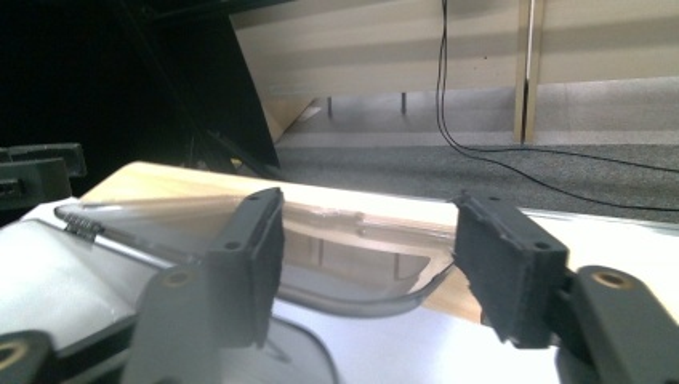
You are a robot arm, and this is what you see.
In this picture, how far from the camera is the spot at pixel (149, 37) (centimeters)?
119 cm, roughly.
how far is it the spot at pixel (181, 23) to the spot at pixel (162, 124)
In centimeters, please.
Looks like 43 cm.
How far is the spot at pixel (530, 154) away from the spot at pixel (588, 34) (centimeters)?
~42 cm
